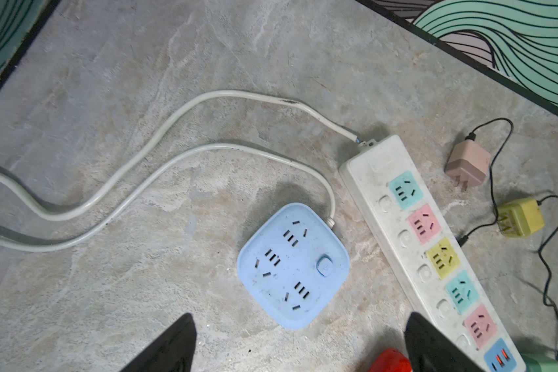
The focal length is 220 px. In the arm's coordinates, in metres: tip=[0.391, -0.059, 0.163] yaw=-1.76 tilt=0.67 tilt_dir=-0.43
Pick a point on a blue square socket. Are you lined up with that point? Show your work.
Blue square socket: at (292, 265)
Where the gripper would land if it went straight down: (276, 274)
Offset right in the picture ≈ 0.016 m
Offset up in the picture ≈ 0.007 m
Picture right, in the arm's axes = (cos(yaw), sin(yaw)) = (cos(-1.76), sin(-1.76)) = (-0.188, -0.982)
Picture up, in the arm's axes = (-sin(yaw), cos(yaw)) = (0.982, -0.188)
Move = offset right * picture right + offset up * picture up = 0.016 * (-0.188, -0.982) + 0.007 * (0.982, -0.188) = (0.004, -0.017) m
Goal = tip + move = (0.391, -0.059) + (0.004, -0.017) = (0.395, -0.076) m
Length of the move = sqrt(0.004^2 + (-0.017)^2) = 0.017 m
Lined up (within 0.02 m)? 0.017 < 0.02, so yes
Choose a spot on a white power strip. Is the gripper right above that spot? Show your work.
White power strip: at (428, 254)
Where the gripper would land if it went straight down: (276, 274)
Offset right in the picture ≈ 0.173 m
Offset up in the picture ≈ 0.014 m
Picture right, in the arm's axes = (cos(yaw), sin(yaw)) = (cos(-1.76), sin(-1.76)) = (-0.188, -0.982)
Picture up, in the arm's axes = (-sin(yaw), cos(yaw)) = (0.982, -0.188)
Move = offset right * picture right + offset up * picture up = 0.173 * (-0.188, -0.982) + 0.014 * (0.982, -0.188) = (-0.019, -0.173) m
Goal = tip + move = (0.391, -0.059) + (-0.019, -0.173) = (0.372, -0.232) m
Length of the move = sqrt((-0.019)^2 + (-0.173)^2) = 0.174 m
Lined up (within 0.02 m)? 0.174 >= 0.02, so no
